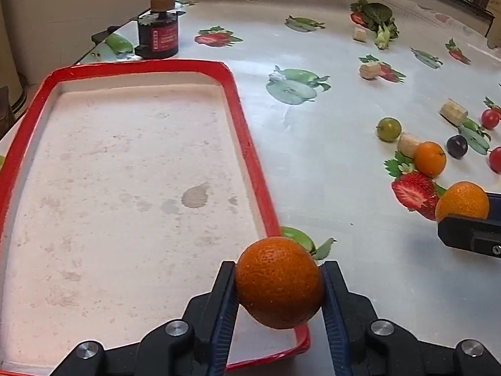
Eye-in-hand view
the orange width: 3.1cm
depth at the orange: 9.8cm
